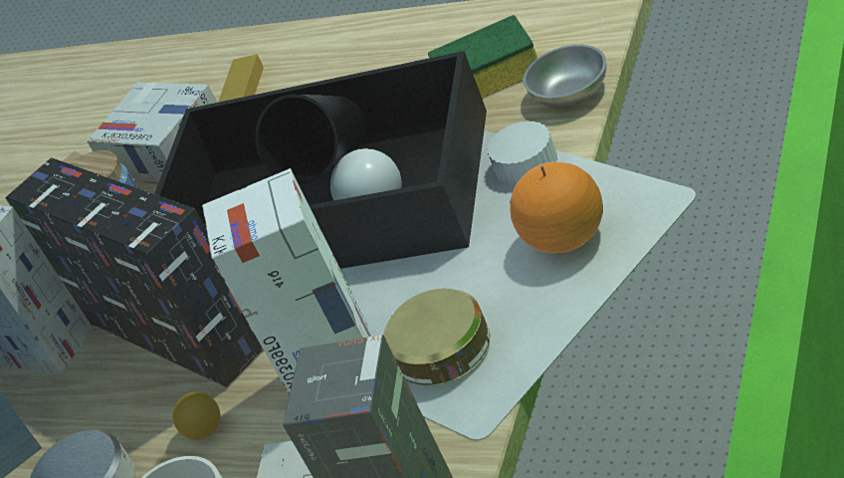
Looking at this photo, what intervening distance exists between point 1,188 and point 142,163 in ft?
0.70

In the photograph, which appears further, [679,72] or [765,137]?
[679,72]

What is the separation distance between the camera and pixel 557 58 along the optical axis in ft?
4.85

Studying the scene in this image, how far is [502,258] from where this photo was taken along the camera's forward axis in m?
1.31

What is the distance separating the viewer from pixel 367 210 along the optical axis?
1.32 meters

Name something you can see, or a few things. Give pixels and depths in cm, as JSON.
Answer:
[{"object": "can", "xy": [437, 336], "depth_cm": 121.2}, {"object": "ball", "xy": [196, 415], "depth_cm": 124.1}]

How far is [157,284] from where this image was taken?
4.044 feet

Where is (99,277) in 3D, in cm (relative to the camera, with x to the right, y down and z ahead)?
(-28.6, 3.4, 132.0)

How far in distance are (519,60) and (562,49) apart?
4.6cm

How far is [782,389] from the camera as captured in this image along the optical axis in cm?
56.0

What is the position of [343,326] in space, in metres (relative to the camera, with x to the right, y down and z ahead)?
(-0.062, 0.070, 1.190)

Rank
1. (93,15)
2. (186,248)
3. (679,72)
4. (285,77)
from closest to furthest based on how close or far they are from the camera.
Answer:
(186,248) → (285,77) → (679,72) → (93,15)

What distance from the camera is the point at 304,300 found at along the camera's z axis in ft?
3.82

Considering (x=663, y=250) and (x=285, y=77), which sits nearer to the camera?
(x=285, y=77)

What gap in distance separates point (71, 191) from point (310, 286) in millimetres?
277

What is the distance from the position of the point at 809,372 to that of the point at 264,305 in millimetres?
633

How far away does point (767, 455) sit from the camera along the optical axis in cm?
54.0

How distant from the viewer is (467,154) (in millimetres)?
1384
